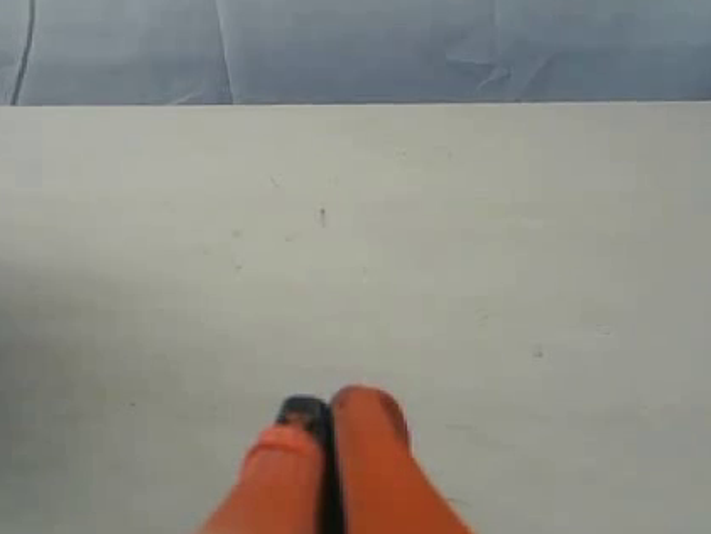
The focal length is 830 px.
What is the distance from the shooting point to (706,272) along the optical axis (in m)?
0.47

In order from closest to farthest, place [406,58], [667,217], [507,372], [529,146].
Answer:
1. [507,372]
2. [667,217]
3. [529,146]
4. [406,58]

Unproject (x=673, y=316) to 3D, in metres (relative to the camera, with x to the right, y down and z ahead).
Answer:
(0.164, 0.025, 0.437)

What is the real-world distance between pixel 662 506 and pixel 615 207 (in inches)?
9.32

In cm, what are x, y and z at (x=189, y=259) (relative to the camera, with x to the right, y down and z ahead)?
(-10.1, -0.5, 50.4)

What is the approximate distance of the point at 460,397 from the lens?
39.3 cm

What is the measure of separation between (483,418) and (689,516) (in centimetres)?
9.1

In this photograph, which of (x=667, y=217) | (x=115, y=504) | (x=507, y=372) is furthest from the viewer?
(x=667, y=217)

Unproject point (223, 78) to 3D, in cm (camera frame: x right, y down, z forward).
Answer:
(-12.6, -18.0, 78.5)

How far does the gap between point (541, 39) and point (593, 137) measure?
16.0cm

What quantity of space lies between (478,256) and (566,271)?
5.0 cm

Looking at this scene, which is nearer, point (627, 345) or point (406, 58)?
point (627, 345)

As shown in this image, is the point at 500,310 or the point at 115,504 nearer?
the point at 115,504

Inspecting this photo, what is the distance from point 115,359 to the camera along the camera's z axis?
1.408ft

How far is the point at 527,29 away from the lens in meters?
0.73

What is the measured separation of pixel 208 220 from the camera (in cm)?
54.1

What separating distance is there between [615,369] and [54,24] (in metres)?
0.61

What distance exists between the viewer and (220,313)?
0.46 m

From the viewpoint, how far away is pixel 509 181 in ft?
1.85

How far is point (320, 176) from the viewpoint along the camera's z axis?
58.5 cm

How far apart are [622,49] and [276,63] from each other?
1.018ft

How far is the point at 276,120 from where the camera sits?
66.7cm
